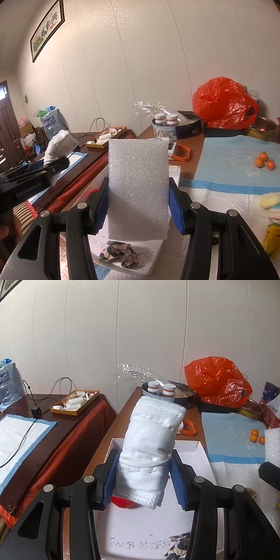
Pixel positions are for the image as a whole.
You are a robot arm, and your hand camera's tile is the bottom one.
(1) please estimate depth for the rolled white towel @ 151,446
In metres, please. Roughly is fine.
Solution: I'd say 0.09 metres.
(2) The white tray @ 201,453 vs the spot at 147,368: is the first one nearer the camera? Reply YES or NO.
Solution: YES
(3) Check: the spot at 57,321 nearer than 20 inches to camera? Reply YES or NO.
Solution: NO
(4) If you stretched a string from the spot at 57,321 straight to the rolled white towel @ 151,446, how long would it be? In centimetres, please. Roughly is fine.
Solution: Estimated: 111 centimetres.
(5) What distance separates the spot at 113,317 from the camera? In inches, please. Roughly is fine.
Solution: Its depth is about 25 inches.
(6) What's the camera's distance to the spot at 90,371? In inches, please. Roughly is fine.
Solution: Roughly 34 inches from the viewpoint.
